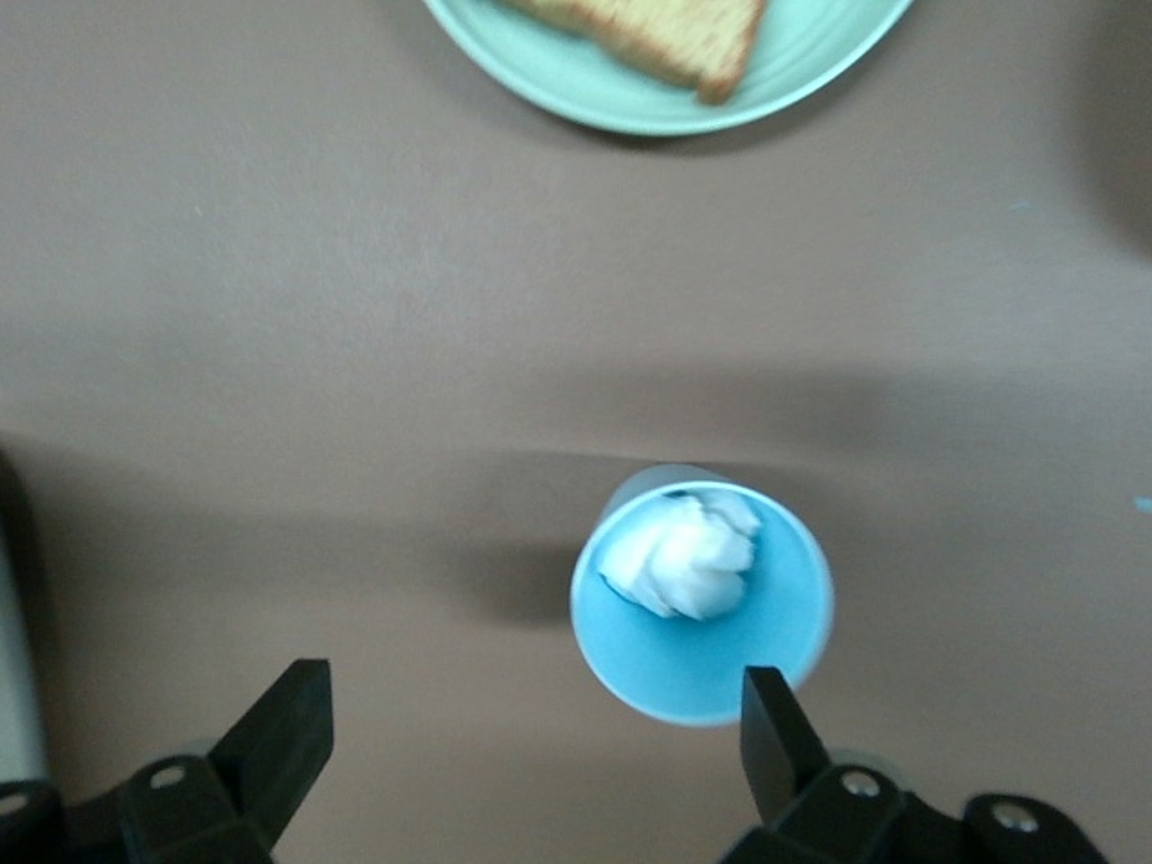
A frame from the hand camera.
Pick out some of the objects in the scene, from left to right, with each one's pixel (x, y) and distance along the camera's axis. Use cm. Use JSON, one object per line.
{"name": "white crumpled tissue", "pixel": [679, 555], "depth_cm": 25.4}
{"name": "light blue cup", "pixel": [773, 630], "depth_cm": 24.4}
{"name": "mint green plate", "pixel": [803, 45], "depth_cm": 25.3}

